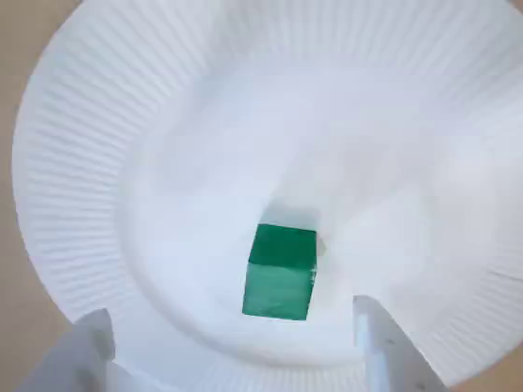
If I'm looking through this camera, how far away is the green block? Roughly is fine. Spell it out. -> Eleven centimetres
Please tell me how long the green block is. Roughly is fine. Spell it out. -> Three centimetres
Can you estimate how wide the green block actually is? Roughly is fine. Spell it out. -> Two centimetres
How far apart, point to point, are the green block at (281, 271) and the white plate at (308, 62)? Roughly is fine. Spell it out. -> Seven centimetres
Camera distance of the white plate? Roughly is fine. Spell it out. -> Ten centimetres
